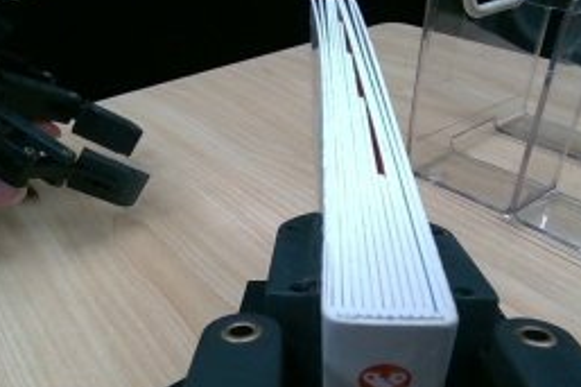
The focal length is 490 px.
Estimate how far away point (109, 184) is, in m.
0.273
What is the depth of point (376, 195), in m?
0.088
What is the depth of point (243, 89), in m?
0.461
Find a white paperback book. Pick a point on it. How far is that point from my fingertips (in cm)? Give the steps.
Where the fingertips would meet: pixel (359, 270), depth ≈ 11.2 cm
White paperback book: pixel (380, 209), depth ≈ 8.5 cm
Ahead = object depth - fingertip depth = 8.5 - 11.2 = -2.7 cm
Right of the fingertips ≈ 0.2 cm
Down from the fingertips ≈ -1.2 cm
Distance = √(ahead² + right² + down²) = √((-2.7)² + 0.2² + (-1.2)²) = 3.0 cm
